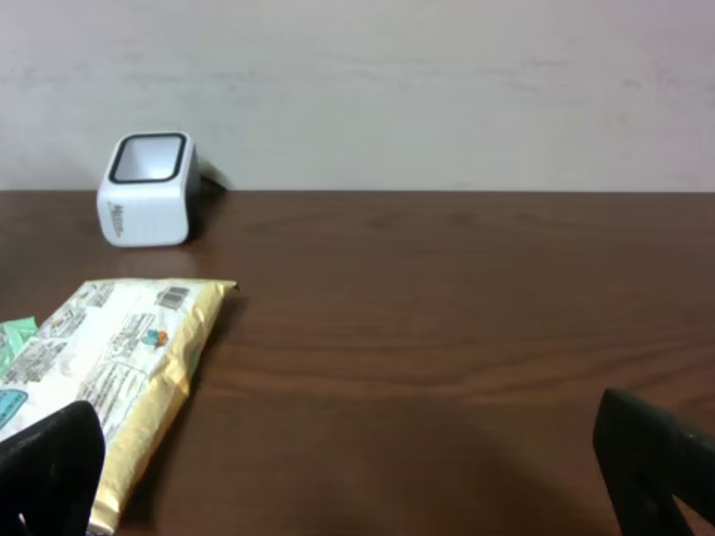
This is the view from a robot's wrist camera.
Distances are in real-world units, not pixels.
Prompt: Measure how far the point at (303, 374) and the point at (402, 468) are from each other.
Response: 10 cm.

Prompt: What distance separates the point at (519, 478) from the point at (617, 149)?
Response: 45 cm.

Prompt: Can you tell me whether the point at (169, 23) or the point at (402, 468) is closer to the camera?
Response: The point at (402, 468).

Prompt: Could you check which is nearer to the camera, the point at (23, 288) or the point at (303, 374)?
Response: The point at (303, 374).

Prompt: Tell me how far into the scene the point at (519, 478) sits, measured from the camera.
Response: 27 cm.

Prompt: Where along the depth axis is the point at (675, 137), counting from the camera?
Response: 56 cm.

